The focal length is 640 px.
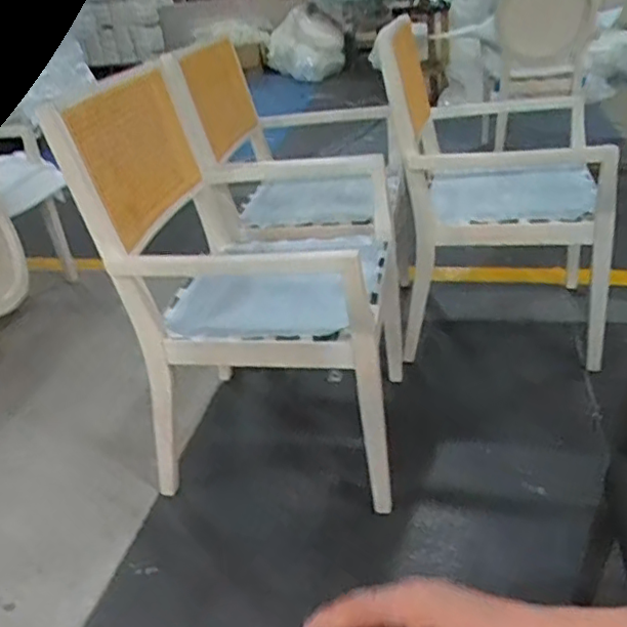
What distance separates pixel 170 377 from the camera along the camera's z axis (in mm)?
1292

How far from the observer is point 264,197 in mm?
2066

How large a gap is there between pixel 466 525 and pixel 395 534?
15.0 centimetres

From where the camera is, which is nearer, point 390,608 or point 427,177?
point 390,608

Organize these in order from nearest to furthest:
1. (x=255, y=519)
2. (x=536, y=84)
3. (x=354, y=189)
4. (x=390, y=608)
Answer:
(x=390, y=608), (x=255, y=519), (x=354, y=189), (x=536, y=84)

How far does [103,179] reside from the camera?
119.7cm

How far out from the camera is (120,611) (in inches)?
47.29

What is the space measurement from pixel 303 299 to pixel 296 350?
3.80 inches

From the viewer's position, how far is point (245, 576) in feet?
4.16

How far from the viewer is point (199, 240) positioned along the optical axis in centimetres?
164.3

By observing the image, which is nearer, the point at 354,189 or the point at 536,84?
the point at 354,189

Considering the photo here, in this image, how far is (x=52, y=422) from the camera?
5.775 feet

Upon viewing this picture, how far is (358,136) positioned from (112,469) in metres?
1.76

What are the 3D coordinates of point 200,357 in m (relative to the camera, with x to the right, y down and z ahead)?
(-0.221, 0.085, 1.246)

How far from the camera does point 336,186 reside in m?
1.94

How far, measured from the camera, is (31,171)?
7.512 feet

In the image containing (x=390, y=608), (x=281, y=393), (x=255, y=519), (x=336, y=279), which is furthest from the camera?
(x=281, y=393)

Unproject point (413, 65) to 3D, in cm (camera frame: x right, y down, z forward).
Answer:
(29.1, -72.3, 185.9)

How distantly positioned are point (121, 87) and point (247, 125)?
0.80m

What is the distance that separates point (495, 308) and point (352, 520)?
960mm

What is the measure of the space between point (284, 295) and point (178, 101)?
65.4 cm

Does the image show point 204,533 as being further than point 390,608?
Yes

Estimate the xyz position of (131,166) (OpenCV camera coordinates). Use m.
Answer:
(-0.365, -0.295, 1.284)
